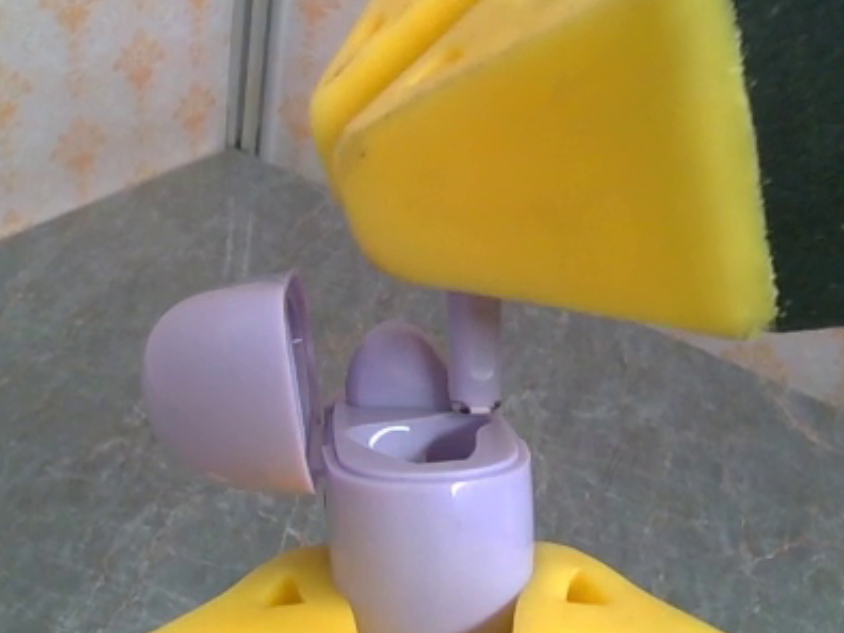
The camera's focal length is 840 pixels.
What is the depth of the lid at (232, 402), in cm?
8.0
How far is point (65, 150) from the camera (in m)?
0.697
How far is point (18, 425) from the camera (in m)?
0.482
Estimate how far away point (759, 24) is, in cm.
6.1
